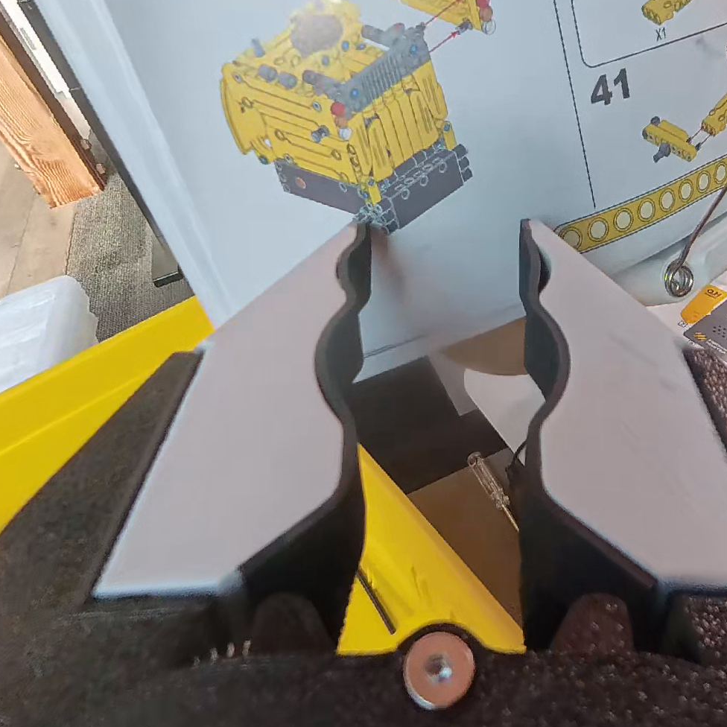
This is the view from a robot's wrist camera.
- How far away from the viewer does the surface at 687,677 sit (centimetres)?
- The camera is 5.2 centimetres from the surface at 687,677.
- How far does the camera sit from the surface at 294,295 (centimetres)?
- Maybe 10.9 centimetres.
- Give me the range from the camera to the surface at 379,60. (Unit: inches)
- The surface at 379,60 sits about 5.4 inches away.
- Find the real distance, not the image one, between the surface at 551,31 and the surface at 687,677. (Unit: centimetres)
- That's roughly 14.3 centimetres.
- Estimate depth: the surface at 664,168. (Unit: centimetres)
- Around 15.3 centimetres.
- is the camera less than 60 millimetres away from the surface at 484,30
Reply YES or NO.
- NO
